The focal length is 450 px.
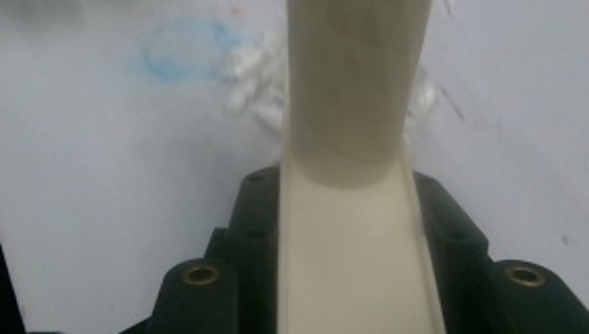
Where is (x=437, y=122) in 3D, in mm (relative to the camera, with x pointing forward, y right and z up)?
(217, 69, 21)

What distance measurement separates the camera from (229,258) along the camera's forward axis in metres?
0.081

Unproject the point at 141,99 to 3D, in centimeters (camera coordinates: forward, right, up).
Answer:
(21.0, -7.1, 3.1)

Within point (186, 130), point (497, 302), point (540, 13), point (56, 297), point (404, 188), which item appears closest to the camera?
point (497, 302)

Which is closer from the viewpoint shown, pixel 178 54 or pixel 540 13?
pixel 178 54

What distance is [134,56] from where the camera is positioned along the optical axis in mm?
224

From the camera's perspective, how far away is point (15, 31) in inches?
8.96

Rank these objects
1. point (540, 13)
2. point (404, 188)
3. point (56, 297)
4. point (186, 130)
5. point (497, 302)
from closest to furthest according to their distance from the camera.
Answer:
point (497, 302)
point (404, 188)
point (56, 297)
point (186, 130)
point (540, 13)

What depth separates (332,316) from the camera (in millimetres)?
78

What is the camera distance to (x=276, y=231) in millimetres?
88

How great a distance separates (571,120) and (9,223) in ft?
0.857

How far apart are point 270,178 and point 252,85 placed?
0.382 feet

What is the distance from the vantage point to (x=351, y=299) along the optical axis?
7.9cm

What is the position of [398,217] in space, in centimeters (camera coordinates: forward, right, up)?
(9.0, 2.1, -1.0)

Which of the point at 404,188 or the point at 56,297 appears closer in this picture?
the point at 404,188

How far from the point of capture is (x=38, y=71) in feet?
0.706

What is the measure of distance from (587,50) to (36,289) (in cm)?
29.9

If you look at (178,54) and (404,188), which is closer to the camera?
(404,188)

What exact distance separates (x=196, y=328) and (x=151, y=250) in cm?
11.9

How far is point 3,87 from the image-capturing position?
209 millimetres

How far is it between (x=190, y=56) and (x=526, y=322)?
201 millimetres

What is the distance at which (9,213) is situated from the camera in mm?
176

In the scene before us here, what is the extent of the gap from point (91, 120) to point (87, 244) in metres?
0.060
